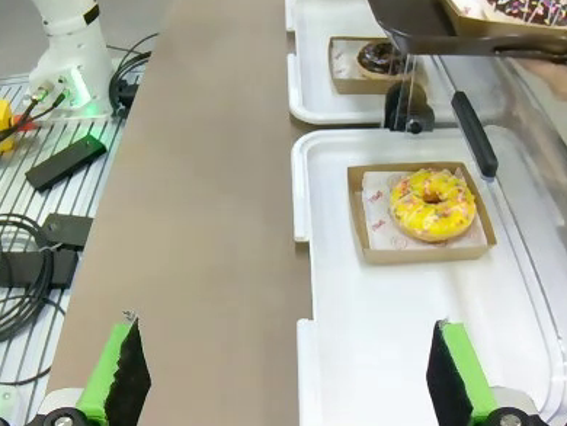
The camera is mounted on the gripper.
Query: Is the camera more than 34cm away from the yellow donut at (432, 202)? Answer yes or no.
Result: yes
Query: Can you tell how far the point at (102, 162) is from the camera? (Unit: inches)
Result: approximately 36.4in
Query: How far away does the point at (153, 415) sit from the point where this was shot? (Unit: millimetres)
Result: approximately 437mm
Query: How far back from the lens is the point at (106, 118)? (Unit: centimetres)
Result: approximately 100.2cm
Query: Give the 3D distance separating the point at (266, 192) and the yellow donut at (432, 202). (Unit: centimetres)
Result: approximately 19.5cm
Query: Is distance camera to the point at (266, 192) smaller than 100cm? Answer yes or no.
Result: yes
